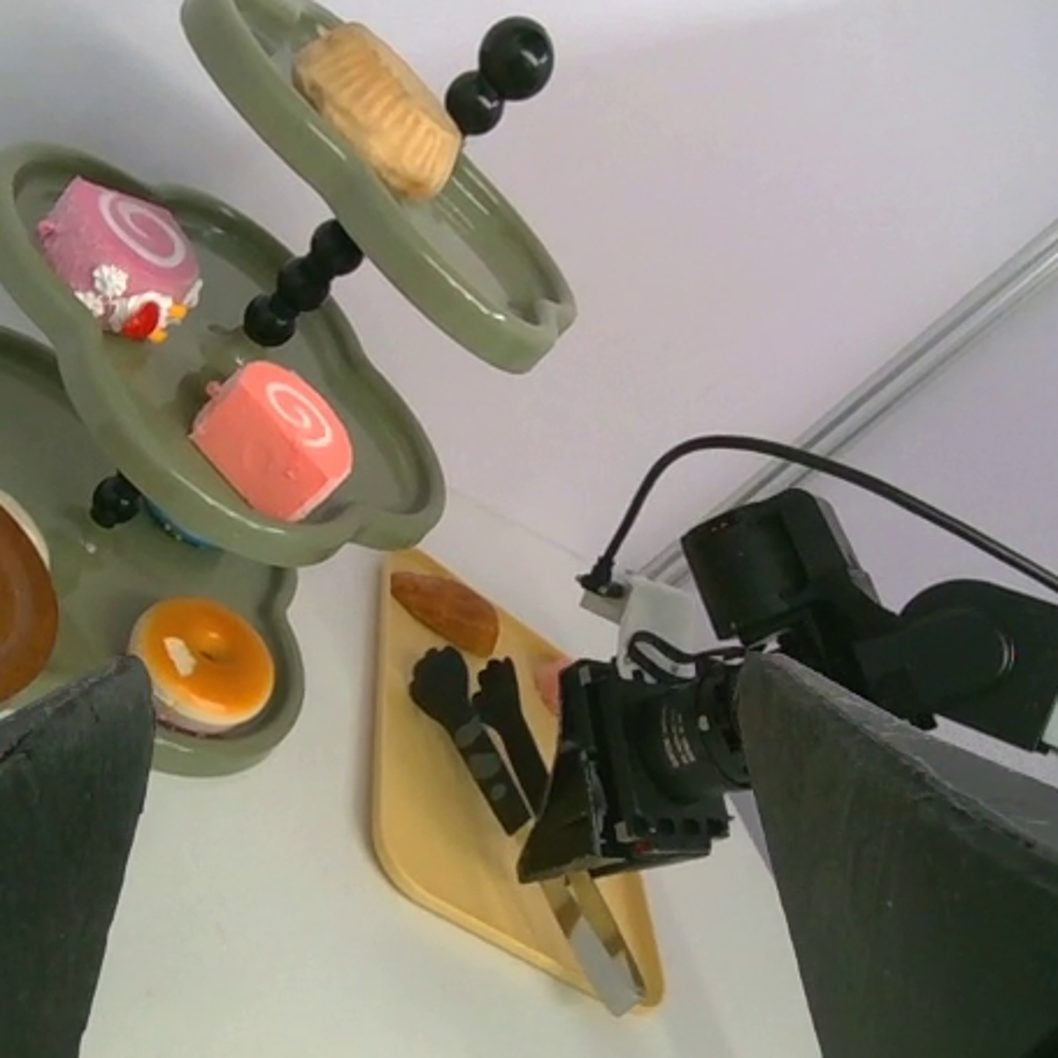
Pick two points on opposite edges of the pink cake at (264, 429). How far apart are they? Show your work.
True span ≈ 5.9 cm
Edge pixels: (218, 383), (328, 493)
Apparent span = √((328 − 218)² + (493 − 383)²) = 156 px
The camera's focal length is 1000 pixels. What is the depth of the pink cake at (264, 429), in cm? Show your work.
Distance = focal length × true span ÷ apparent span = 1000 × 5.9 ÷ 156 = 37.8 cm
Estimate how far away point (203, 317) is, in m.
0.449
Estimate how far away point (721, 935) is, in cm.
70.7
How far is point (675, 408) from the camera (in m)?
0.916
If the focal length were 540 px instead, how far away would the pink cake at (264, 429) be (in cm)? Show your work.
Distance = focal length × true span ÷ apparent span = 540 × 5.9 ÷ 156 = 20.4 cm
